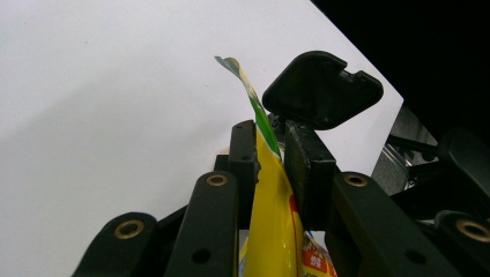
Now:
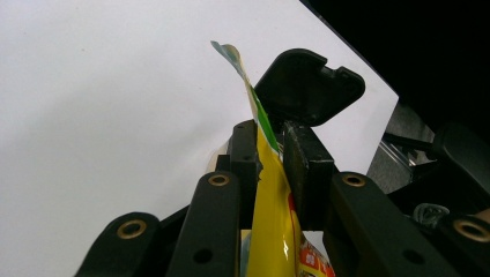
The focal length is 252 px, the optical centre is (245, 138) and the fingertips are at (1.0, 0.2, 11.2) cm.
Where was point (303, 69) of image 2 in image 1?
[321, 72]
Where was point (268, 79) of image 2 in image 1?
[283, 80]
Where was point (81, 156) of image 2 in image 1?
[83, 153]
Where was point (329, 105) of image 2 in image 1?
[344, 109]
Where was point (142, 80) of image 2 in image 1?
[147, 75]
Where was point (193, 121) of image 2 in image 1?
[198, 120]
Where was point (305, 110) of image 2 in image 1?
[316, 113]
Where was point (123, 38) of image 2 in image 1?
[127, 31]
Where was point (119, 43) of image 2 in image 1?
[124, 35]
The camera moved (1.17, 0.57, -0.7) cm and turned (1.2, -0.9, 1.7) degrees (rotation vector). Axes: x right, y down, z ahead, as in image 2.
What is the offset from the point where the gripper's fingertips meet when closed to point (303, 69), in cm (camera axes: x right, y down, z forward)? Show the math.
Match in image 1: (321, 72)
Lens distortion: small
Without the rotation = (321, 72) rotated by (-1.2, 0.9, -1.7) degrees = (323, 75)
Parallax in x = 323 − 303 = 20 px
Pixels from centre = 323 − 245 = 78 px
Depth = (focal length × move right − pixels from centre × move ahead) ÷ parallax = (252 × 1.17 − 78 × (-0.7)) ÷ 20 = (294.84 − (-54.6)) ÷ 20 = 349.44 ÷ 20 = 17.5 cm
Right of the camera = (x − centre x) × depth ÷ focal length = (303 − 245) × 17.5 ÷ 252 = 4.0 cm
Down from the camera = (y − centre y) × depth ÷ focal length = (69 − 138) × 17.5 ÷ 252 = -4.8 cm
From the fingertips = (right, down, depth) − fingertips = (4.0, -4.8, 17.5) − (1.0, 0.2, 11.2) = (3.0, -5.0, 6.3) cm
Would the fingertips close on that exact spot? no
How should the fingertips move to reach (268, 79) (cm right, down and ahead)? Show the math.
Match in image 1: (283, 80)
Lens distortion: small
Without the rotation = (283, 80) rotated by (-1.2, 0.9, -1.7) degrees = (285, 84)
Parallax in x = 285 − 268 = 17 px
Pixels from centre = 285 − 245 = 40 px
Depth = (focal length × move right − pixels from centre × move ahead) ÷ parallax = (252 × 1.17 − 40 × (-0.7)) ÷ 17 = (294.84 − (-28)) ÷ 17 = 322.84 ÷ 17 = 19.0 cm
Right of the camera = (x − centre x) × depth ÷ focal length = (268 − 245) × 19.0 ÷ 252 = 1.7 cm
Down from the camera = (y − centre y) × depth ÷ focal length = (79 − 138) × 19.0 ÷ 252 = -4.4 cm
From the fingertips = (right, down, depth) − fingertips = (1.7, -4.4, 19.0) − (1.0, 0.2, 11.2) = (0.7, -4.6, 7.8) cm
Would the fingertips close on that exact spot? no
